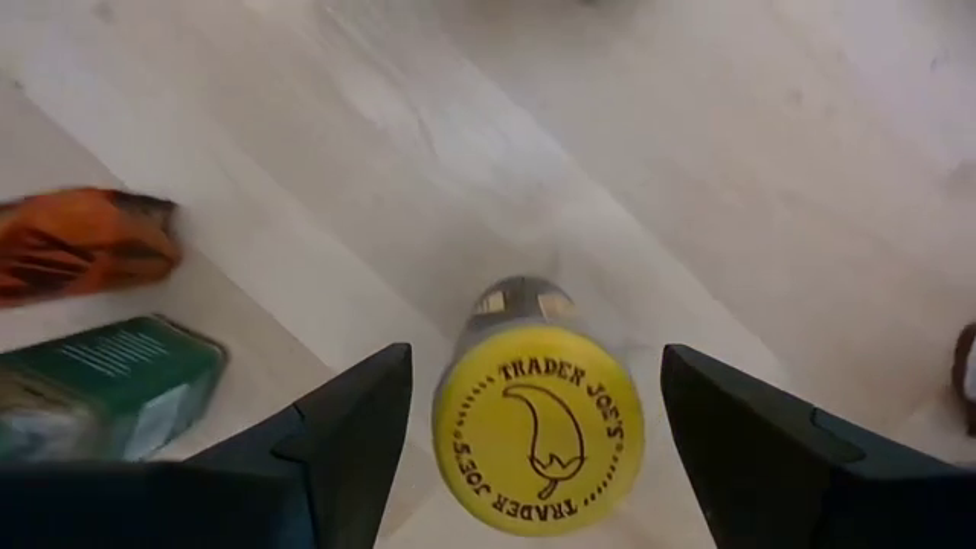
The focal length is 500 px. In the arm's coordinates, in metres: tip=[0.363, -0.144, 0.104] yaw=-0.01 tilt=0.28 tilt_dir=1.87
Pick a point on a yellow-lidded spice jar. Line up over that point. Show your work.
Yellow-lidded spice jar: pixel (537, 427)
Spot straight below the gripper: (537, 359)
Error right in the picture ≈ 0.000 m
Error up in the picture ≈ -0.014 m
Picture right, in the arm's axes = (cos(yaw), sin(yaw)) = (cos(-0.01), sin(-0.01)) = (1.000, -0.010)
Picture up, in the arm's axes = (-sin(yaw), cos(yaw)) = (0.010, 1.000)
Move = error right × picture right + error up × picture up = 0.000 × (1.000, -0.010) + (-0.014) × (0.010, 1.000) = (0.000, -0.014) m
Target = tip + move = (0.363, -0.144) + (0.000, -0.014) = (0.363, -0.158) m
Length of the move = √(0.000² + (-0.014)²) = 0.014 m
Lined up before moving (within 0.02 m)? 0.014 < 0.02, so yes
